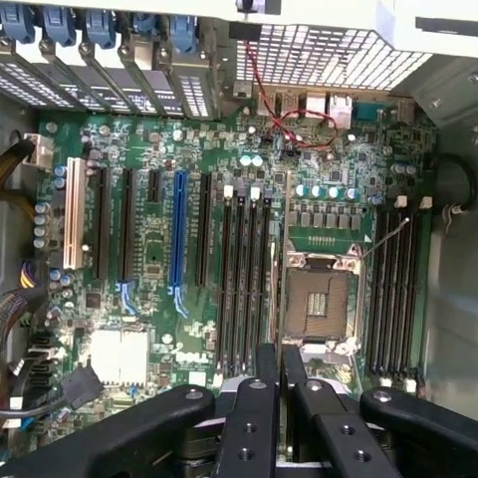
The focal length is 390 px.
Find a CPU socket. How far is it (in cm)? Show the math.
Location: (318, 298)
Opposite edges: (314, 336), (318, 271)
Span in the image = √((318 - 314)² + (336 - 271)²) = 65 px
Actual span ≈ 5.4 cm
Depth = focal length · actual span / span in the image = 390 · 5.4 / 65 = 32.4 cm
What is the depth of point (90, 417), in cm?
32.0
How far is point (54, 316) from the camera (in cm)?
30.7
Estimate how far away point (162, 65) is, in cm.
20.8
